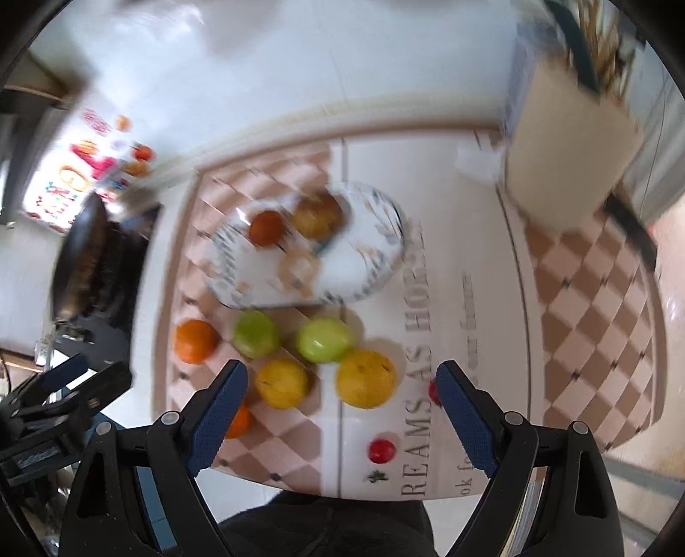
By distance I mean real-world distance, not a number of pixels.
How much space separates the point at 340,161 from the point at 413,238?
0.580 feet

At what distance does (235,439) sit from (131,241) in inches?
19.98

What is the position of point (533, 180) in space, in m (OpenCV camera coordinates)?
(0.234, -0.134, 0.237)

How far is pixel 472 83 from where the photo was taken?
28.5cm

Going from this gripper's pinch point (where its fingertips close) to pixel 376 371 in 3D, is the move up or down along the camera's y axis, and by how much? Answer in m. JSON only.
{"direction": "down", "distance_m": 0.039}

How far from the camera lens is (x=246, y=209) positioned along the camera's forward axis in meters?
0.37

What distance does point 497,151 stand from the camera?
298 millimetres

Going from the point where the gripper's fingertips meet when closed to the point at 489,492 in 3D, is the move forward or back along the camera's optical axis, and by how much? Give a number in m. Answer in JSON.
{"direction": "back", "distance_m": 0.086}

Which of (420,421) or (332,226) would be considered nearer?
(420,421)

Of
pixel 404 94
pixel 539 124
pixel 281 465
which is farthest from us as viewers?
pixel 404 94

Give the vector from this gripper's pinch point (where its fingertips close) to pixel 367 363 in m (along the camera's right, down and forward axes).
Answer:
(0.024, 0.032, 0.113)

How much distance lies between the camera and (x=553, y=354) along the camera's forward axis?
236 millimetres

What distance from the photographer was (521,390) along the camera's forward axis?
0.24 metres

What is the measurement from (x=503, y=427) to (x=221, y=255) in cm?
38.9

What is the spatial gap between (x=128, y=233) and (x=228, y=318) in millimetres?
437

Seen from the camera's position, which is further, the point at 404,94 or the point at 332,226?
the point at 404,94

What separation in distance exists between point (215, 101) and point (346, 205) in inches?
11.97

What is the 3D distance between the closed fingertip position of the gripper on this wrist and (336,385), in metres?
0.14

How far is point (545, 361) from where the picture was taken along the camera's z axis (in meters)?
0.24

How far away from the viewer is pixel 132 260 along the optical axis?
17.82 inches

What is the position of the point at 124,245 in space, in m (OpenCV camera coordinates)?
(-0.476, -0.100, 0.431)

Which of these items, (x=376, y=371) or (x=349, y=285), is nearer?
(x=376, y=371)

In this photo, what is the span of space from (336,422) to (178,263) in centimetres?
37.1

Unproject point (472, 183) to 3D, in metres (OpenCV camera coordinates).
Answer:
(0.187, -0.152, 0.320)

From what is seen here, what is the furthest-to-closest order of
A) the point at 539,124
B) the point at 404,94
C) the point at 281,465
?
the point at 404,94
the point at 281,465
the point at 539,124

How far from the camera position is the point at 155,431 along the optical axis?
60 millimetres

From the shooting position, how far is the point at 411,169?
1.145ft
